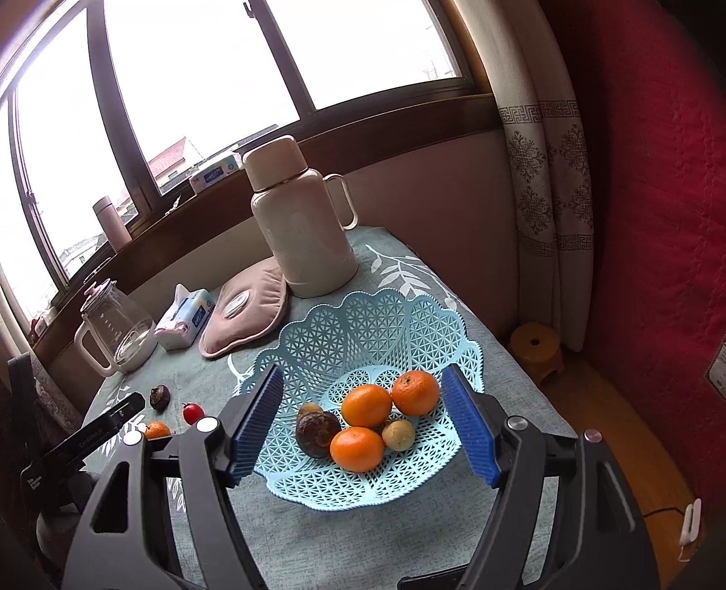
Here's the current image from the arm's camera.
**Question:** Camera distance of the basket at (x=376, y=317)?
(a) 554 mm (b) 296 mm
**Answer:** b

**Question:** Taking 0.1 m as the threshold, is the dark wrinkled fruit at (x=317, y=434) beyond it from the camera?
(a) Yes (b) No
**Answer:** a

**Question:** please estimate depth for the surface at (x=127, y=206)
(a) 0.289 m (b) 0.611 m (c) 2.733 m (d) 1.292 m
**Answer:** b

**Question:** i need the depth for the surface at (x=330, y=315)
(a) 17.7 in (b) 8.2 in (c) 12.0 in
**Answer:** c

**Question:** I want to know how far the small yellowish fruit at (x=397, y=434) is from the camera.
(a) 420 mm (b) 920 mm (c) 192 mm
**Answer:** c

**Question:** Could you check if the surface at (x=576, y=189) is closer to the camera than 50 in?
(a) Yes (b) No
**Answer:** a

